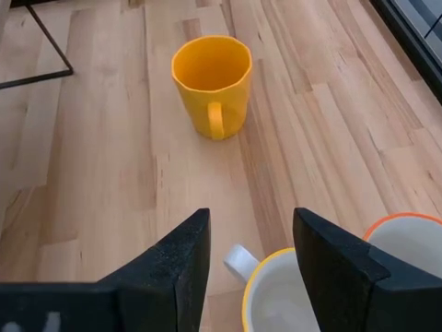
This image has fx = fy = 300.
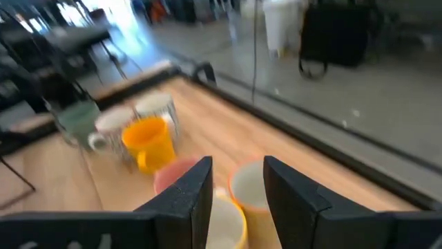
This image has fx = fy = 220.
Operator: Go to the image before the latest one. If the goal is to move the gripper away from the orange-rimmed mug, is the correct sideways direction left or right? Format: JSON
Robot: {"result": "left"}
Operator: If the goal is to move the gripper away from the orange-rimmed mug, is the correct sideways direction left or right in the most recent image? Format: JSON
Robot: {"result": "right"}
